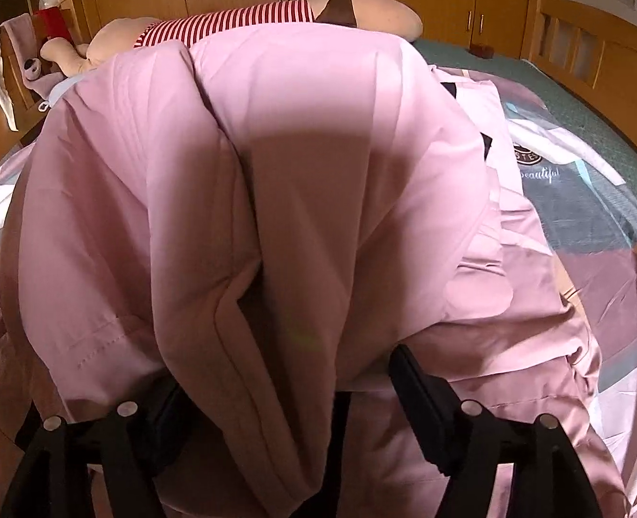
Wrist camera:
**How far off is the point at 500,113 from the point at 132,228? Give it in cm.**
28.0 centimeters

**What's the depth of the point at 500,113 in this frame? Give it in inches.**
7.8 inches

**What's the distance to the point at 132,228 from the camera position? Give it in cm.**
10.5 centimeters

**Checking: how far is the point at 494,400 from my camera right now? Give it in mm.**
103 millimeters

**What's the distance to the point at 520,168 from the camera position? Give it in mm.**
270 millimeters

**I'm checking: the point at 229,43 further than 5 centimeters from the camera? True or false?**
true

